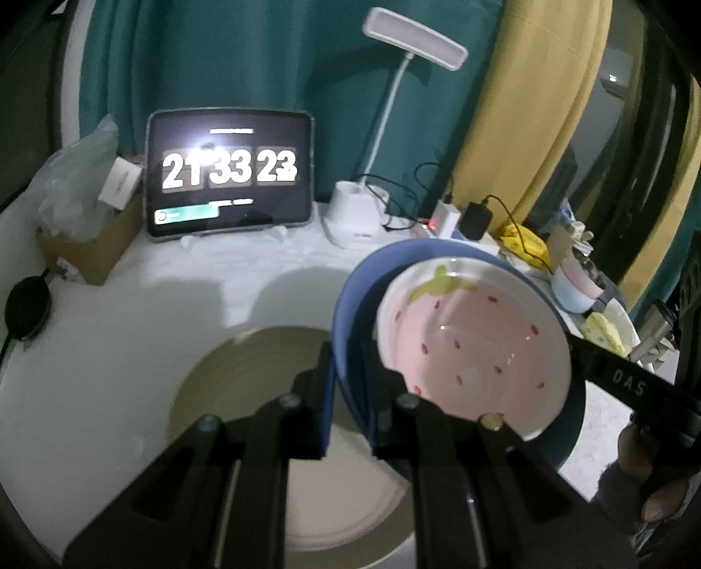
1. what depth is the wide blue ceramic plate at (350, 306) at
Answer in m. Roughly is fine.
~0.14 meters
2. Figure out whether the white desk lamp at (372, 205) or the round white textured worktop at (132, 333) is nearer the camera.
the round white textured worktop
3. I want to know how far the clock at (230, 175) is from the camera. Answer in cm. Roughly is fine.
~32 centimeters
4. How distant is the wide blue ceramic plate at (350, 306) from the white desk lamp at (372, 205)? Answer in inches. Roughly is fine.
~12 inches
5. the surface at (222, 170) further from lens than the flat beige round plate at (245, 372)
yes
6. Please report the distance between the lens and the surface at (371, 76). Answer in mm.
~310 millimeters
